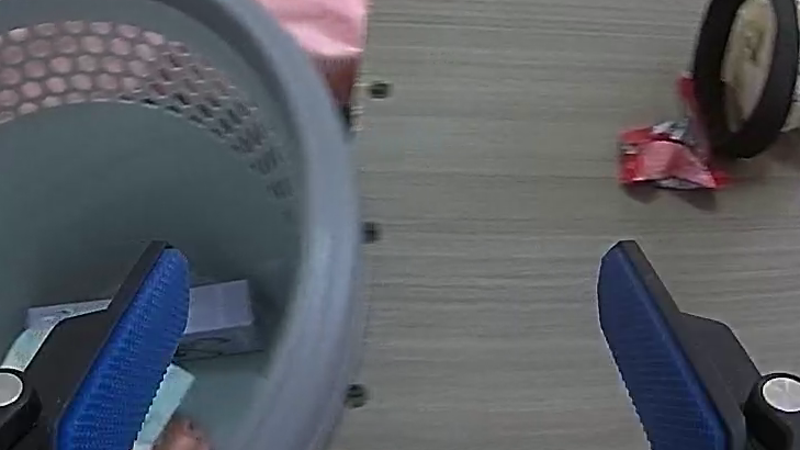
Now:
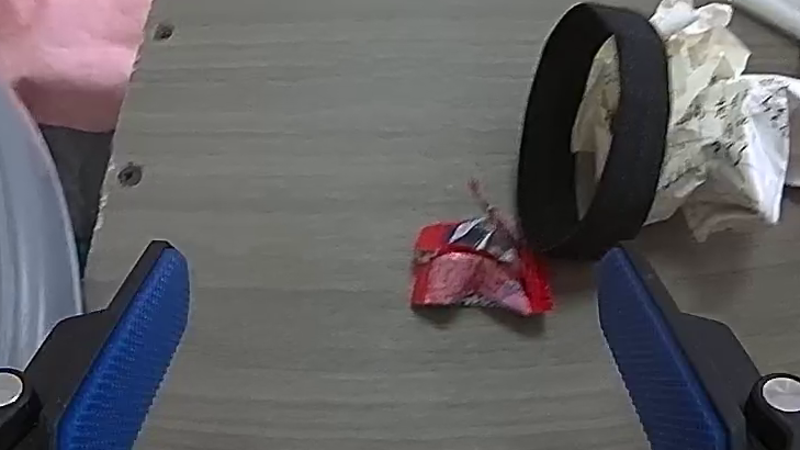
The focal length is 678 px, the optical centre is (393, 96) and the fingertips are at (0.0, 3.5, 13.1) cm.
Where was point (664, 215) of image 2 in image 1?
[794, 124]
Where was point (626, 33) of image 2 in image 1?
out of view
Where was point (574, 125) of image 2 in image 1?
[723, 61]
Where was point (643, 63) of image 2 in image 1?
[786, 7]
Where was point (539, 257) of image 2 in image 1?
[712, 151]
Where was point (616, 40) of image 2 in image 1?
out of view
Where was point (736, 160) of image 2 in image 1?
out of view
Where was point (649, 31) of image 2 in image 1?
out of view
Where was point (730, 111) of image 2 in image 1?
out of view
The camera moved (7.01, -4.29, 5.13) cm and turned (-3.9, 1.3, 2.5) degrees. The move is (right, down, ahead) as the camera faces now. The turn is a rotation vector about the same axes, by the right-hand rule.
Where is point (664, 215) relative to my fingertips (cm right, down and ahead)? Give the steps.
In image 1: (794, 124)
Lens distortion: significant, but it mostly cancels in the depth
Corrected for the turn = (794, 124) rotated by (3.9, -1.3, -2.5) degrees = (773, 61)
Parallax in y = 61 − 215 = -154 px
Pixels from centre = 61 − 96 = -35 px
Depth = (focal length × move down − pixels from centre × move ahead) ÷ parallax = (678 × (-4.29) − (-35) × 5.13) ÷ (-154) = (-2908.62 − (-179.55)) ÷ (-154) = -2729.07 ÷ (-154) = 17.7 cm
Right of the camera ≈ 7.6 cm
Down from the camera ≈ 3.3 cm
From the fingertips = (right, down, depth) − fingertips = (7.6, 3.3, 17.7) − (0.0, 3.5, 13.1) = (7.6, -0.2, 4.6) cm
Is that point where the fingertips would close? no
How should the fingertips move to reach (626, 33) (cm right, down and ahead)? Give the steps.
In image 1: out of view, so can't triangulate
Depth ≈ 15.7 cm
Right of the camera ≈ 5.6 cm
Down from the camera ≈ -1.5 cm
From the fingertips = (right, down, depth) − fingertips = (5.6, -1.5, 15.7) − (0.0, 3.5, 13.1) = (5.6, -5.0, 2.6) cm
Is that point where the fingertips would close? no
